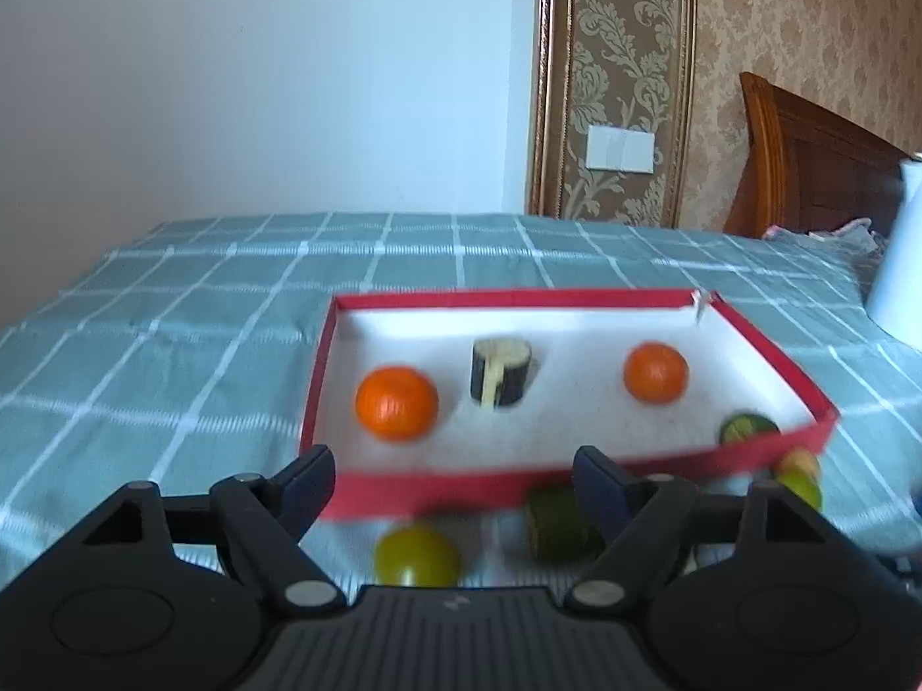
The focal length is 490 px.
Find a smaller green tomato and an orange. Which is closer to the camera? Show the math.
Smaller green tomato: pixel (419, 557), depth ≈ 16.5 cm
Orange: pixel (397, 403), depth ≈ 24.5 cm
Compare the depths: 16.5 < 24.5
Closer to the camera: smaller green tomato
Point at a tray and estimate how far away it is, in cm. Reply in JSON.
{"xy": [561, 403], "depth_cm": 30.0}
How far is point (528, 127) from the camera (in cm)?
84.8
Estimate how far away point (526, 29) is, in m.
0.79
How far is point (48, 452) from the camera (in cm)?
22.0
